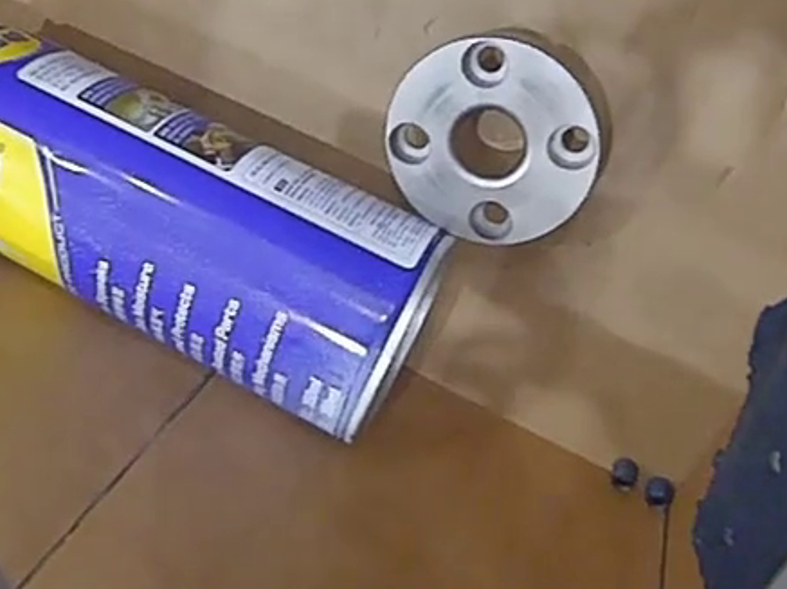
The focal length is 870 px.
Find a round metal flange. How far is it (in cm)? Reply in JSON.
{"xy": [485, 148], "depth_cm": 24.2}
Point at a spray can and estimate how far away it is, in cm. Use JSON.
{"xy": [197, 235], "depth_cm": 22.5}
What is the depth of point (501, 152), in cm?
24.2
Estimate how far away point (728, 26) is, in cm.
21.0
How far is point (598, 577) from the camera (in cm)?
24.3
